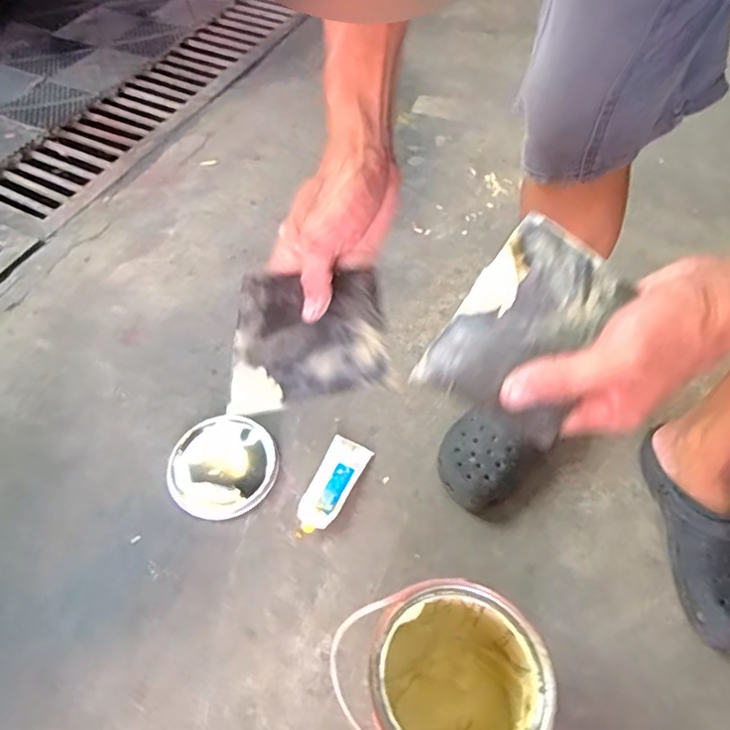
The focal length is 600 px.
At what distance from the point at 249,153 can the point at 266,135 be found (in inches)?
2.58

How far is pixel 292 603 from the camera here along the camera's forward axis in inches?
28.64

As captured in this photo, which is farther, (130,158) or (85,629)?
(130,158)

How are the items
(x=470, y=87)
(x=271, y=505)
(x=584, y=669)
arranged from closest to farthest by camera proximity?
(x=584, y=669), (x=271, y=505), (x=470, y=87)

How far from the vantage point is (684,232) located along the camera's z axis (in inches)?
42.85

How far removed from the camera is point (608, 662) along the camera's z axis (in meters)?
0.693

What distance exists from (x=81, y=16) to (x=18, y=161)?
0.673 meters

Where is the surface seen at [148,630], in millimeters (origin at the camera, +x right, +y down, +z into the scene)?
(-260, 316, 720)

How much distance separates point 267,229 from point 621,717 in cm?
87.4

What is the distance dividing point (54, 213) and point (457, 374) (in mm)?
1149

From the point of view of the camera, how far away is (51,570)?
757mm

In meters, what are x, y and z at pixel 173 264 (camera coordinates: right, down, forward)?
(-0.354, -0.186, 1.078)

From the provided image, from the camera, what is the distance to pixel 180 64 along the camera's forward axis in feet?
5.163

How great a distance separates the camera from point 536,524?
769mm

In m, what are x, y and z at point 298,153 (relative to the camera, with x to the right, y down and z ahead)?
(-0.142, -0.447, 1.236)

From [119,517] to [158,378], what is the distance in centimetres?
22.4

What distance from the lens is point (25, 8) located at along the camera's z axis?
1.673 meters

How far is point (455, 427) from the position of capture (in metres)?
0.824

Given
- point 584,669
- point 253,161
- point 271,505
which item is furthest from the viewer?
point 253,161

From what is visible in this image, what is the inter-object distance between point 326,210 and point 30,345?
0.799m

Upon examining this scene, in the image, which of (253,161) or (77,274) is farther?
(253,161)

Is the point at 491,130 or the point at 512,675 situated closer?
the point at 512,675

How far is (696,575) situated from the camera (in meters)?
0.698
